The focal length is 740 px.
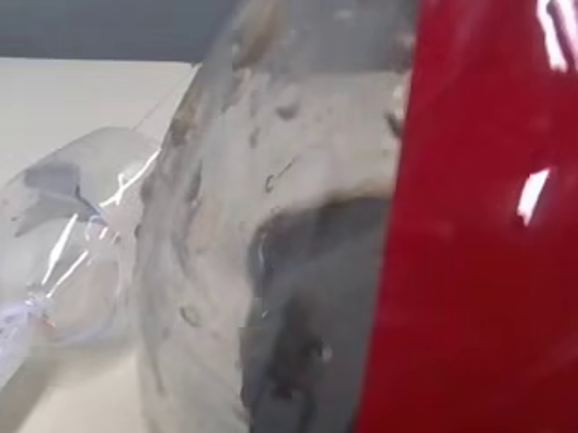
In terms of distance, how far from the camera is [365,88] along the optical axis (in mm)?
79

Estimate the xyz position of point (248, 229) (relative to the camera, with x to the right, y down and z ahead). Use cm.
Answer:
(-0.5, 0.2, 8.5)

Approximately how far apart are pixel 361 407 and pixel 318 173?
0.03 m

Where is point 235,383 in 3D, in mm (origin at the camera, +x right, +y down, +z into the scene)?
(-6, 17, 75)

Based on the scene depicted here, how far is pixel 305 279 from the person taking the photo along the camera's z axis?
7.6 centimetres

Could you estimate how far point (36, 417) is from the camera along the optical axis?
0.26 metres

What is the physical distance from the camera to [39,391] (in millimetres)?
268

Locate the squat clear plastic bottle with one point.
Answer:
(500, 318)

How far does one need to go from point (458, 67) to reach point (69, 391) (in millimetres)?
237

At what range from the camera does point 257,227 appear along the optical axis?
8.3 cm

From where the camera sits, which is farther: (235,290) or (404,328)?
(235,290)

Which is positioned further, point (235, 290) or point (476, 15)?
point (235, 290)

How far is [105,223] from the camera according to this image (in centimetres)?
27.0

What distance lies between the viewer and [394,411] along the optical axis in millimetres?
63

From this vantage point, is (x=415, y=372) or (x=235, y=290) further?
(x=235, y=290)

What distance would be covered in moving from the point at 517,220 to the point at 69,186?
228 millimetres

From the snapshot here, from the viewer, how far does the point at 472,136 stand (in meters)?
0.06

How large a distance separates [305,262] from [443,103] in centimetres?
2.2
